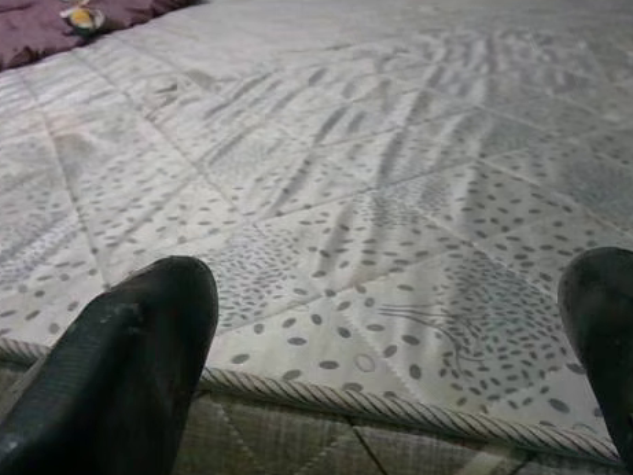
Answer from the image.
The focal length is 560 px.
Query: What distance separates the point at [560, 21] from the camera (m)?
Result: 0.928
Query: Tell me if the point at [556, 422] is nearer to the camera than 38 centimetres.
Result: yes
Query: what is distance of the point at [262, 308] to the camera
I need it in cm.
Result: 29.5
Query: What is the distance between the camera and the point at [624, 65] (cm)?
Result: 67.1
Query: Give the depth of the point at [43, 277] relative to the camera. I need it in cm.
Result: 34.2
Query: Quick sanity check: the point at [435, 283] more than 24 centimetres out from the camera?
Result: yes
